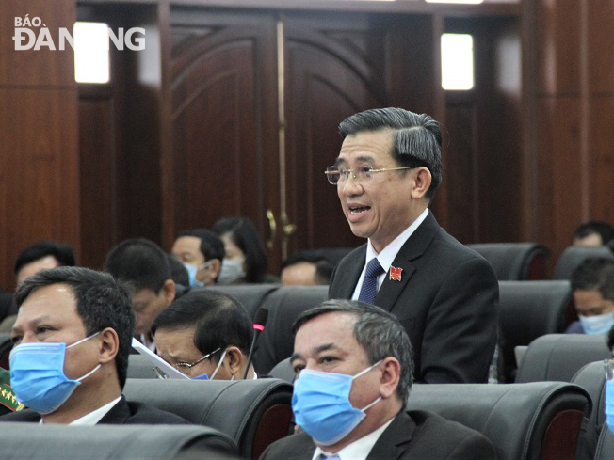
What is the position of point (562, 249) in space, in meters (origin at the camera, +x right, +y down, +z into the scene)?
(1.89, 0.15, 17.00)

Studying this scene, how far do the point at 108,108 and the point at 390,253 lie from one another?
32.1 ft

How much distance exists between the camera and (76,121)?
45.6 ft

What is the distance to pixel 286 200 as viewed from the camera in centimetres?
1597

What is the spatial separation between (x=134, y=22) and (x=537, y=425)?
10.9 meters

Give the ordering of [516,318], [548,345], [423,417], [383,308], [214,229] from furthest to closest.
[214,229]
[516,318]
[548,345]
[383,308]
[423,417]

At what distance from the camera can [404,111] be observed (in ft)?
18.4

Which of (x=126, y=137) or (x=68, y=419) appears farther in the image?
(x=126, y=137)

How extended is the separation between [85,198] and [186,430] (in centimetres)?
1202

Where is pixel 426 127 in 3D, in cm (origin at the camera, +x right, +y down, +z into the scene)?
(29, -25, 564)

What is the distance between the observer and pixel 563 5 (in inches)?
664

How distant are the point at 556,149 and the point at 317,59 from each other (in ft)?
6.51

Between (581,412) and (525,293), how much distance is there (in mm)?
5787

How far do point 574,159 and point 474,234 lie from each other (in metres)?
0.98

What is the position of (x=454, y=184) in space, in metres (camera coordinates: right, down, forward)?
(1.10, -0.34, 17.12)

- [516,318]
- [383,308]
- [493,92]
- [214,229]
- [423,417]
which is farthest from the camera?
[493,92]

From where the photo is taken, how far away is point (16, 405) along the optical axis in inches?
262

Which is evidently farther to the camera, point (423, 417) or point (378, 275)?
point (378, 275)

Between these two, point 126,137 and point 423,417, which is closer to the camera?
point 423,417

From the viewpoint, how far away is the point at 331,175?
5.81m

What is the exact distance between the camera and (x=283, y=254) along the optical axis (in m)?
16.0

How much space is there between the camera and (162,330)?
6.43 metres

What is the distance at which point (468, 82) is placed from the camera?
1712cm
